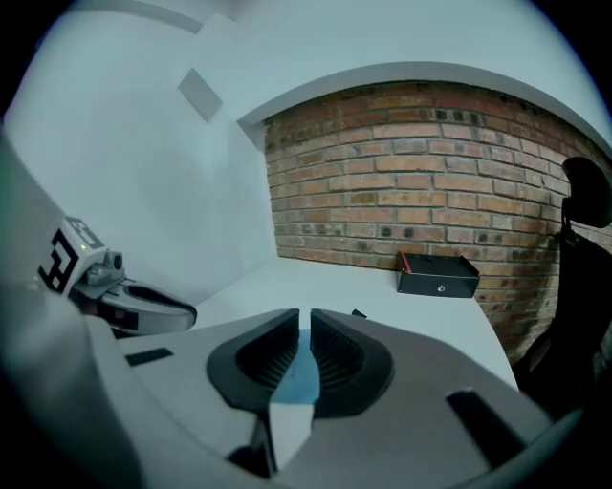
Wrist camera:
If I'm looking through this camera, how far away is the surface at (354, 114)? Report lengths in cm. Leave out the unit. 41.2
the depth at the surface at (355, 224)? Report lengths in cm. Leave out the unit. 52.8
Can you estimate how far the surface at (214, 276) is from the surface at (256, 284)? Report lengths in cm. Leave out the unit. 16.8
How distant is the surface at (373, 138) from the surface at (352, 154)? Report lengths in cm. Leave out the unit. 9.2
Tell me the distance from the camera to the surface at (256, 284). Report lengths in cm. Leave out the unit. 50.7
